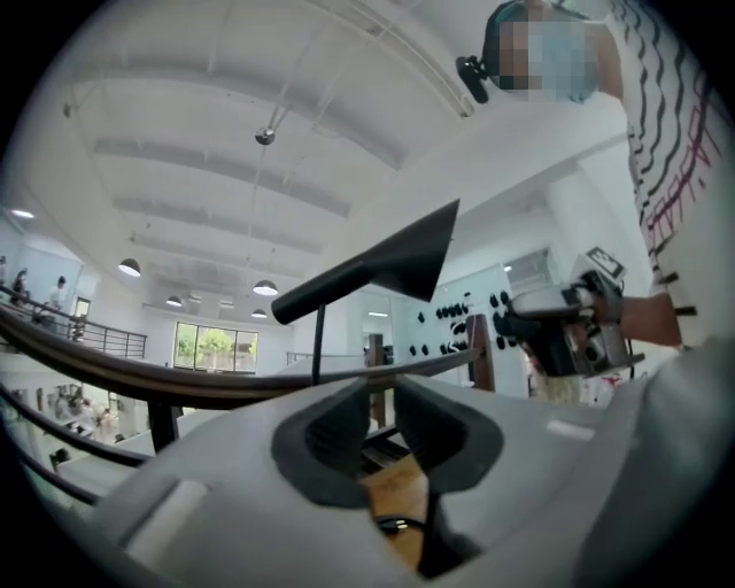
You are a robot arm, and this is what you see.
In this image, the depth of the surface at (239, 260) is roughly four hundred fifty-six centimetres.
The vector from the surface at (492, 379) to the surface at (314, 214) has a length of four hundred thirteen centimetres.
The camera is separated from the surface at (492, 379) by one hundred seventeen centimetres.
